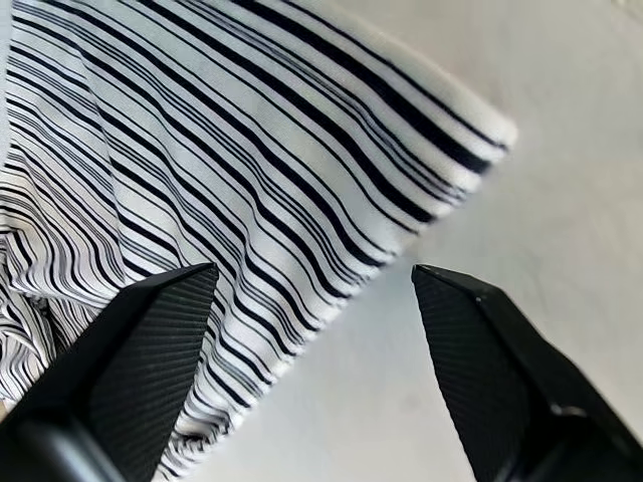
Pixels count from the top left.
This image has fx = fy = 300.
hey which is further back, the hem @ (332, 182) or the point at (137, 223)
the point at (137, 223)

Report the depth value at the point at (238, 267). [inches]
about 5.1 inches

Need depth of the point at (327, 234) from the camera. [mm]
about 105 millimetres

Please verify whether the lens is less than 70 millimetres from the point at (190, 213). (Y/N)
N

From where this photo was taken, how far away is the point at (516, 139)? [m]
about 0.078 metres

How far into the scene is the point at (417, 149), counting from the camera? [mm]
about 84 millimetres

